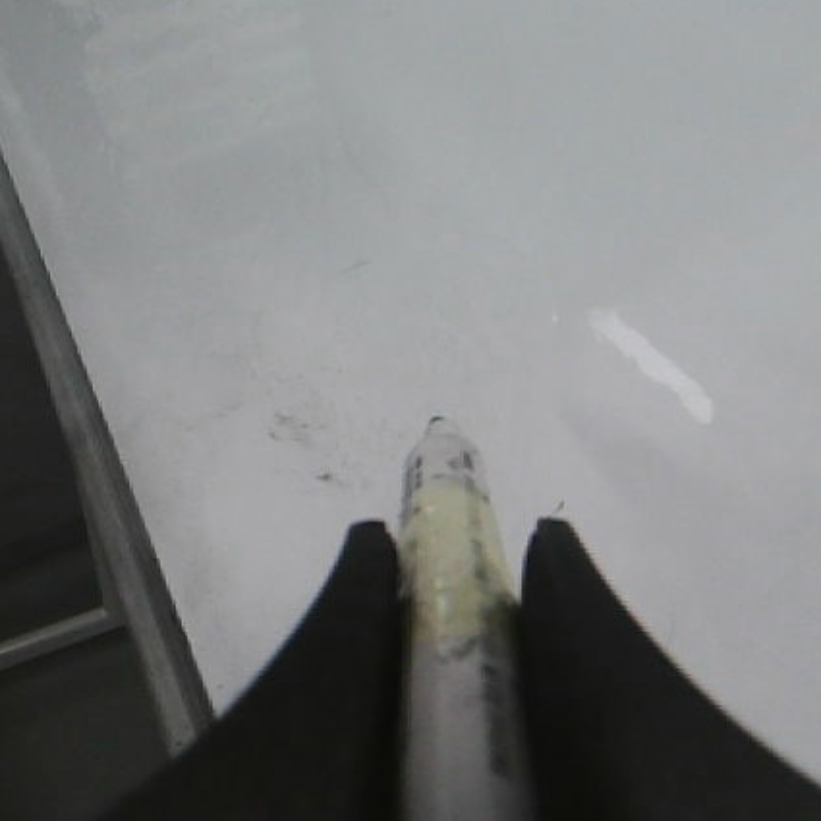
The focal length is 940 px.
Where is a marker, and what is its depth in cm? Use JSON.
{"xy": [456, 609], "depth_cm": 9.4}
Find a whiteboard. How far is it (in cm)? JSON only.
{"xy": [615, 184], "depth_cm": 26.3}
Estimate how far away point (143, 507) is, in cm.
34.4
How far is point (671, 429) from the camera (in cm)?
23.3
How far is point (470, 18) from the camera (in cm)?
31.8
